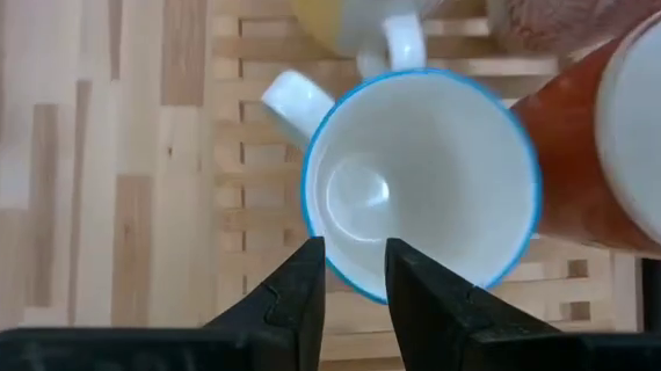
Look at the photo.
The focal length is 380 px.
Can you measure the spot at (x=17, y=168) to the spot at (x=238, y=320)? In cm, please.
42.7 centimeters
what is distance of the spot at (x=464, y=291) to the camera
In cm, please.
7.3 centimeters
How do the spot at (x=456, y=218) and the spot at (x=17, y=168) compare, which is closer to the camera?
the spot at (x=456, y=218)
farther from camera: the spot at (x=238, y=320) or the spot at (x=620, y=177)?
the spot at (x=620, y=177)
Please tell me the depth of the spot at (x=496, y=147) as seen from the camera. In cm, please.
14.3 centimeters
